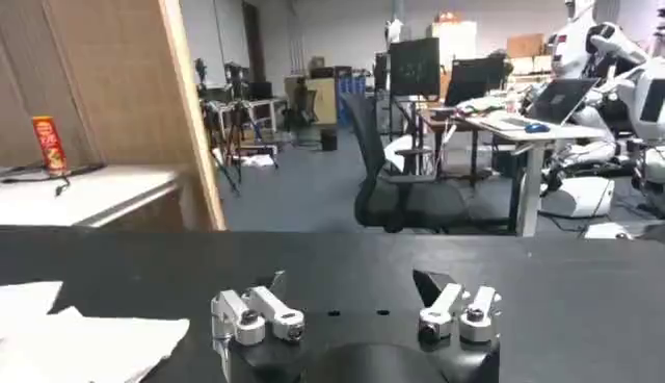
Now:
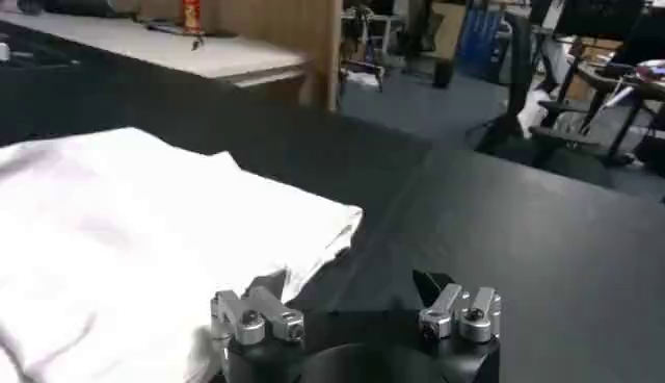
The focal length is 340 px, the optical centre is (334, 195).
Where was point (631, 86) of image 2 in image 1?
[455, 124]
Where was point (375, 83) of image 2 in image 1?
[270, 162]
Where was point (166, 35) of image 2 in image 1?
[26, 185]
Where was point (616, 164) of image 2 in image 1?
[480, 179]
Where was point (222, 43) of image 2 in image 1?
[89, 178]
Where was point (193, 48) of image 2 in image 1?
[57, 194]
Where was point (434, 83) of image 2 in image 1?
[322, 149]
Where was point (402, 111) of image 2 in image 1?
[300, 181]
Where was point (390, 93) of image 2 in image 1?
[285, 168]
